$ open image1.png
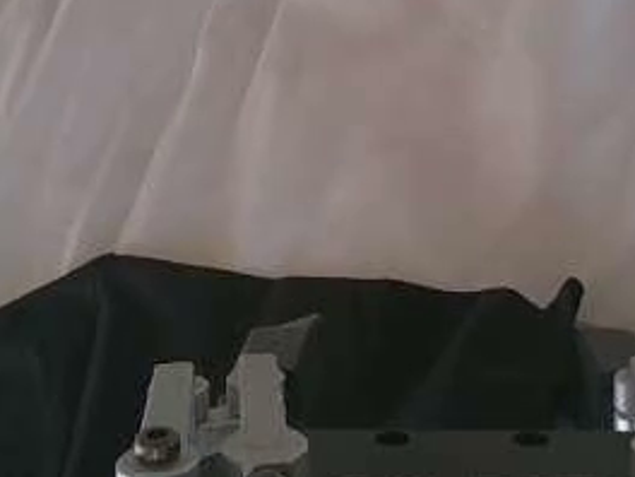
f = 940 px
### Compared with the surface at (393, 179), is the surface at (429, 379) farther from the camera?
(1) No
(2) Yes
1

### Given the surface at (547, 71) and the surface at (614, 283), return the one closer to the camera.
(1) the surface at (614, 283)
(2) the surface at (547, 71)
1

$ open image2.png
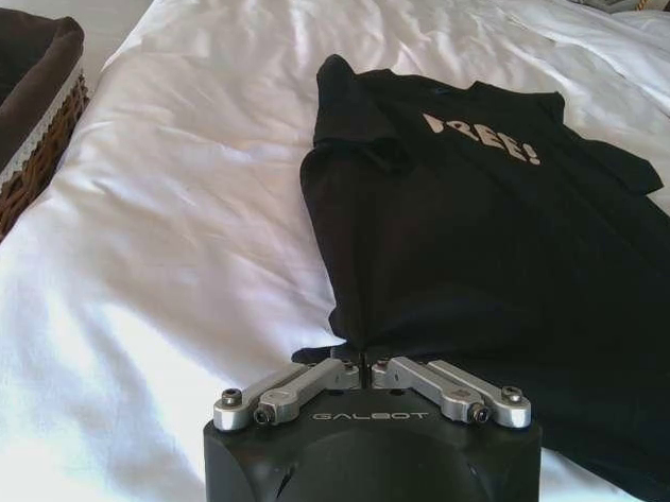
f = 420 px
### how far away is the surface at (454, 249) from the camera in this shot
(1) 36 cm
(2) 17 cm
1

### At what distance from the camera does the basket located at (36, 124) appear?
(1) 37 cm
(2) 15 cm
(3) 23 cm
1

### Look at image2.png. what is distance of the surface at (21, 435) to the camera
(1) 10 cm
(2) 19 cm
2

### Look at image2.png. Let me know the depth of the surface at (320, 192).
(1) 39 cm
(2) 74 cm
1

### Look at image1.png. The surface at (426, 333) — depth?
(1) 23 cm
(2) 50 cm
1

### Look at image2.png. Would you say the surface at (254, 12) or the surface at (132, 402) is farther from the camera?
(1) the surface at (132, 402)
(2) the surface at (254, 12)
2

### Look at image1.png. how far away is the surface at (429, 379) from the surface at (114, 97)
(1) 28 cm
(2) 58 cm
1

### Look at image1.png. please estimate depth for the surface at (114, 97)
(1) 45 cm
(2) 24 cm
1

